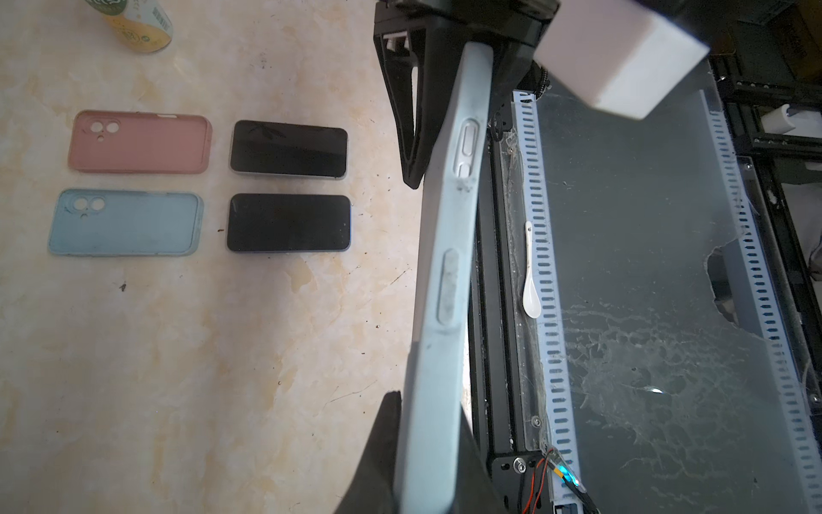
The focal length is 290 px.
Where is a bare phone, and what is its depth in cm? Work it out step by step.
Pixel: (287, 148)
Endpoints: (232, 145), (346, 152)
Apparent size = √((346 − 232)² + (152 − 145)²) = 114 px
Real size ≈ 14.7 cm
Distance from the camera = focal length × real size ÷ apparent size = 290 × 14.7 ÷ 114 = 37.4 cm
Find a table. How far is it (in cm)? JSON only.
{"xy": [223, 356], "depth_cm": 32.9}
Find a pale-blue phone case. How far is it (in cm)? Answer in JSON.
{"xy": [444, 275], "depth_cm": 7.0}
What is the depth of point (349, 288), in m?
0.37
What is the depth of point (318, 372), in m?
0.34
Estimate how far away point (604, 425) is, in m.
0.37
